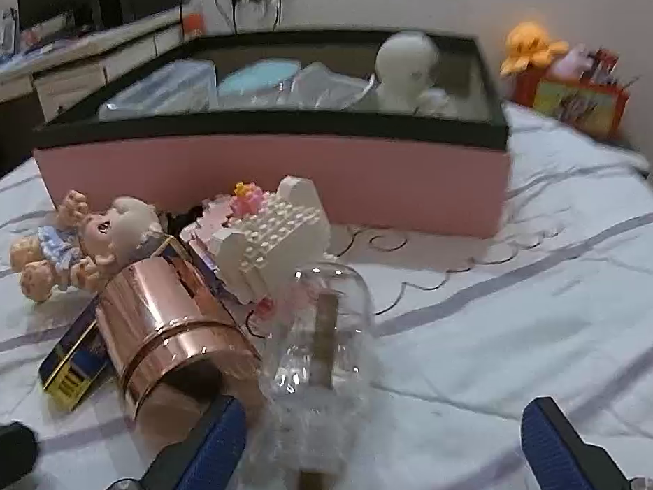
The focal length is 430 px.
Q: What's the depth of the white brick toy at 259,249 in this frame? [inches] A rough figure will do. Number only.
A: 5
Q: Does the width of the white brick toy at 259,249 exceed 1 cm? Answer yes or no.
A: Yes.
